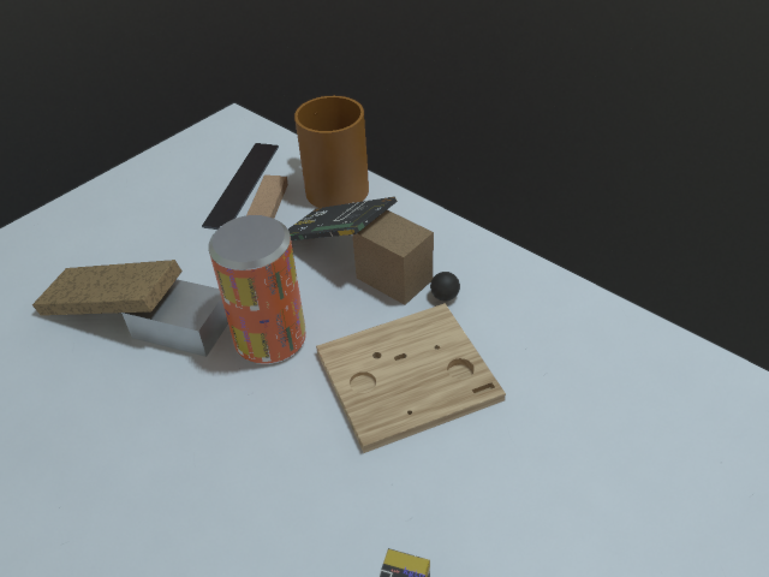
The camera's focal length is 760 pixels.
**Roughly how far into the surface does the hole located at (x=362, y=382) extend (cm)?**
0.5

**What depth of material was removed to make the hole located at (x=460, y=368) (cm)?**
0.9

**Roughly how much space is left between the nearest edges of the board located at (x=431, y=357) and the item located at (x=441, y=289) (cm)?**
0.5

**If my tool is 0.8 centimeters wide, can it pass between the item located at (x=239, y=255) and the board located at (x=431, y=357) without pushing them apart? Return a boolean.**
true

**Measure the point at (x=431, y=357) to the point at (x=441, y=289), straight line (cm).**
7.5

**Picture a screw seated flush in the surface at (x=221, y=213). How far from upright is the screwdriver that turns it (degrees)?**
0

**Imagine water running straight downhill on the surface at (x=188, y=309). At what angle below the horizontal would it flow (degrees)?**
0

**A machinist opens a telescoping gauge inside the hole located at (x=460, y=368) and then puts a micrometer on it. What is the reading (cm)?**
2.3

